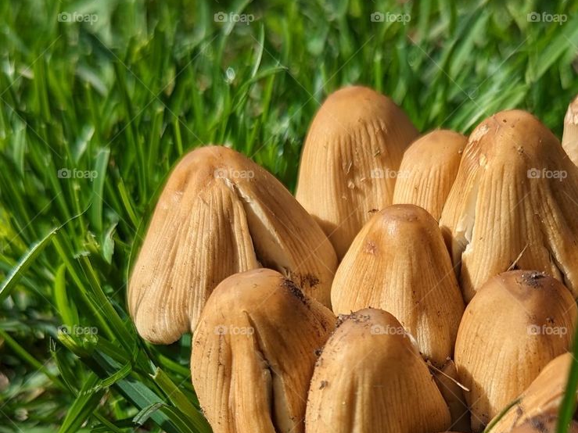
What's farther from the viewpoint: the mushroom at (219, 241) or the spot at (97, 158)? -> spot at (97, 158)
Along the viewing direction, how far away is the spot at (451, 331), in cm? -> 27.2
How far is the spot at (450, 355) from me, looking through this camera, in cm? -> 27.4
From this vantage point, how far off is the spot at (231, 428), in cm? -> 27.1
